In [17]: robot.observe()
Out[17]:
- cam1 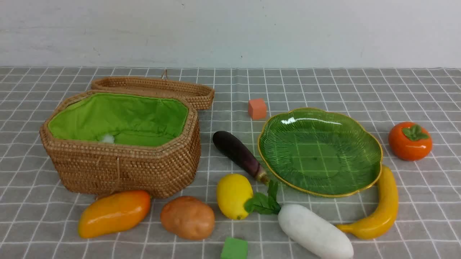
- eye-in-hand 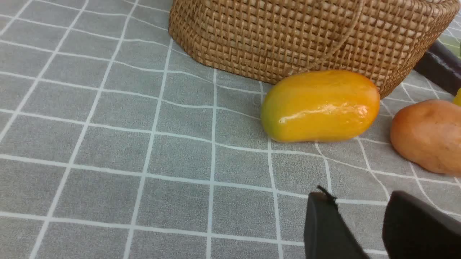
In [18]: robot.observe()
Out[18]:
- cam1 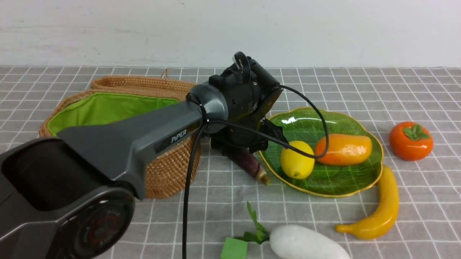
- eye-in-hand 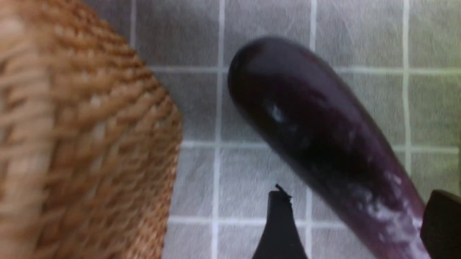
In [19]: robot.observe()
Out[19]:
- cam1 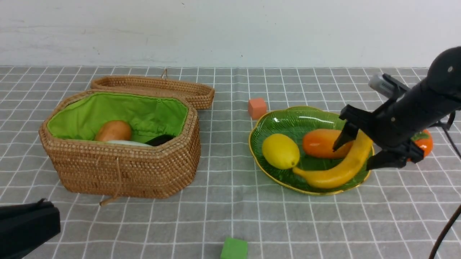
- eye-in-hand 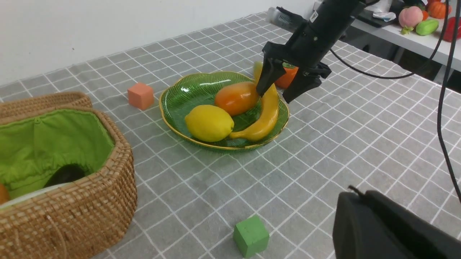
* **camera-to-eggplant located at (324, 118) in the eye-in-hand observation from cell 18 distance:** 14.1 cm.
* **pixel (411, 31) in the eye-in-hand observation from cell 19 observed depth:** 113.2 cm.
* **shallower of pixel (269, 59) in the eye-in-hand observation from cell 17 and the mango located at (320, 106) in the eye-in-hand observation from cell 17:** The mango located at (320, 106) in the eye-in-hand observation from cell 17.
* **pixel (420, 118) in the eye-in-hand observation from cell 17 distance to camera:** 28.8 cm.
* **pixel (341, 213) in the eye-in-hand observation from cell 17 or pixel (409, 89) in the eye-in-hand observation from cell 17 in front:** Pixel (341, 213) in the eye-in-hand observation from cell 17.
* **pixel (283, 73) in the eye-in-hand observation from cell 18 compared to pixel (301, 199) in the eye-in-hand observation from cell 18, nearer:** Pixel (283, 73) in the eye-in-hand observation from cell 18.
